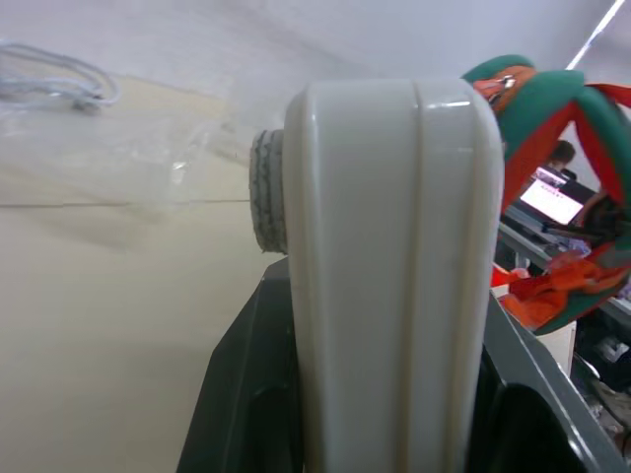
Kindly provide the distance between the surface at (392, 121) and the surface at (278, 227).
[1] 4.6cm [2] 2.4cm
[2]
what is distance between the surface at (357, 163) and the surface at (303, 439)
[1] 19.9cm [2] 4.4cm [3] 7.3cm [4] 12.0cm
[2]
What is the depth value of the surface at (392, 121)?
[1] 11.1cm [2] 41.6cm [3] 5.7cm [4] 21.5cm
[3]
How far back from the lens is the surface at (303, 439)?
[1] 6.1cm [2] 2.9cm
[1]
